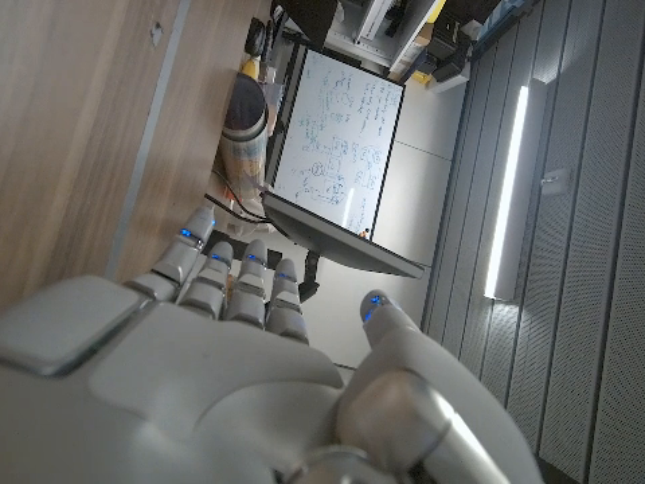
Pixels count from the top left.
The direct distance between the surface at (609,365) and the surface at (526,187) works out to 3.0 feet.
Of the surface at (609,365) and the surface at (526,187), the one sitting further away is the surface at (526,187).
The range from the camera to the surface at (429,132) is 8.3 feet.
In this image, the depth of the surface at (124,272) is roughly 0.8 feet.
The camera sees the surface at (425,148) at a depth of 8.2 feet.
